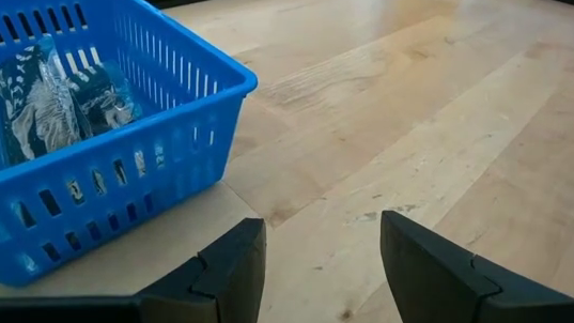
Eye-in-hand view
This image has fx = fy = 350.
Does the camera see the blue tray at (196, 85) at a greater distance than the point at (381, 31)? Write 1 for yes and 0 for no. 0
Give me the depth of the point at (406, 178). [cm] 17.9 cm
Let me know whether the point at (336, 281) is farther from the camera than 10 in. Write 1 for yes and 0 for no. 0
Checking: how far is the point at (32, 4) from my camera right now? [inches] 7.5 in
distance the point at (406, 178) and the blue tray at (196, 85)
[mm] 115 mm
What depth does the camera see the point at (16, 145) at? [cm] 15.4 cm
